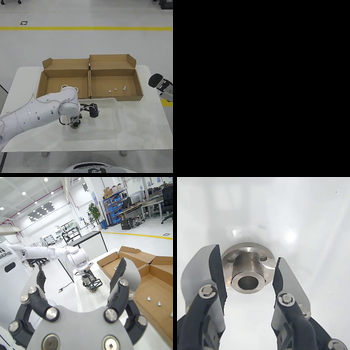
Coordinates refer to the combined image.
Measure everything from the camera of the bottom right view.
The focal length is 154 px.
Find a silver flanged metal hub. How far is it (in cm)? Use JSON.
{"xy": [247, 270], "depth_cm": 12.8}
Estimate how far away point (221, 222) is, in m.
0.125
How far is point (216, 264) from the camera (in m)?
0.111
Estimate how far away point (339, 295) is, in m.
0.193
